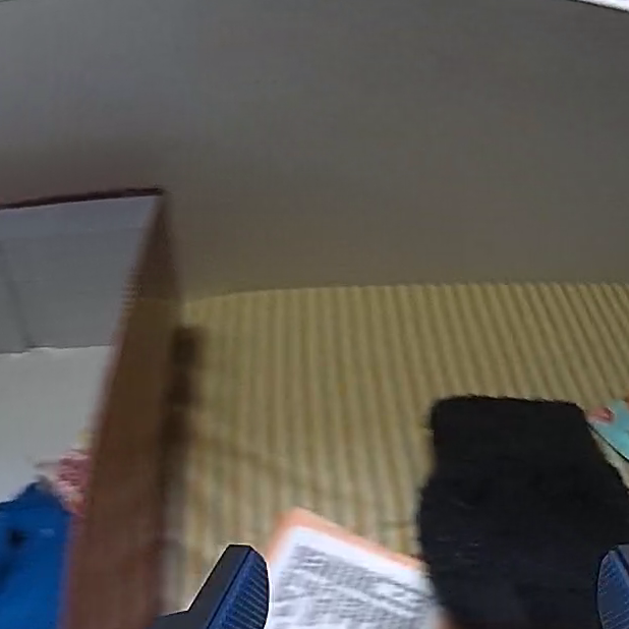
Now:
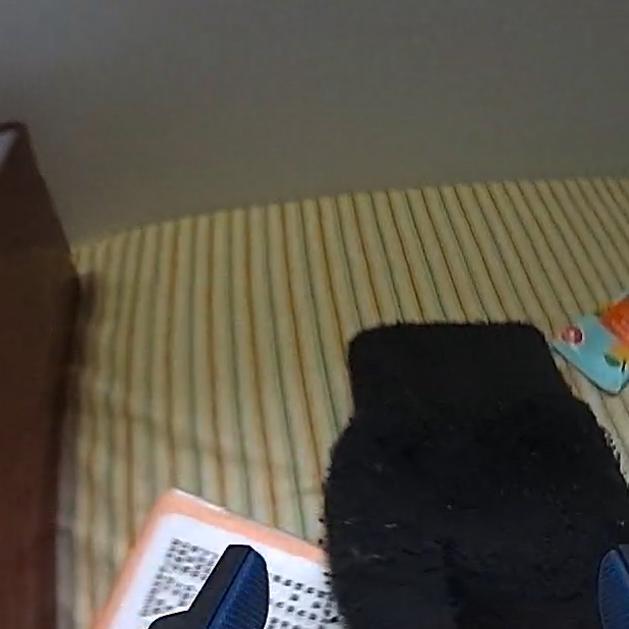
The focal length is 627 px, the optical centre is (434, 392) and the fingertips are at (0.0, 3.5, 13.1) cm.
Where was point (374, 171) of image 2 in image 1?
[442, 265]
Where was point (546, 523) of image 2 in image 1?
[581, 558]
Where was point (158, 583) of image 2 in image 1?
[285, 578]
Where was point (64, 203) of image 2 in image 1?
[181, 262]
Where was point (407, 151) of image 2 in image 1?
[475, 250]
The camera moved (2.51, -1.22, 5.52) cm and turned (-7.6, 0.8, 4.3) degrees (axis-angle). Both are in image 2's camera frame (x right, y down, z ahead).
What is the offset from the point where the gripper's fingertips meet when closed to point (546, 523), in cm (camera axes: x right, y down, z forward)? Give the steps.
Match in image 1: (581, 558)
Lens distortion: too large to triangulate
Depth by eye ≈ 20.0 cm
Right of the camera ≈ 3.7 cm
Down from the camera ≈ 4.3 cm
Offset = (right, down, depth) − fingertips = (3.7, 4.3, 20.0) − (0.0, 3.5, 13.1) = (3.7, 0.8, 6.9) cm
Between the fingers? no
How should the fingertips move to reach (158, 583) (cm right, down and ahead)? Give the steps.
Match in image 1: (285, 578)
Lens distortion: too large to triangulate
Depth by eye ≈ 14.9 cm
Right of the camera ≈ -7.3 cm
Down from the camera ≈ 5.1 cm
Offset = (right, down, depth) − fingertips = (-7.3, 5.1, 14.9) − (0.0, 3.5, 13.1) = (-7.3, 1.6, 1.8) cm
Between the fingers? no
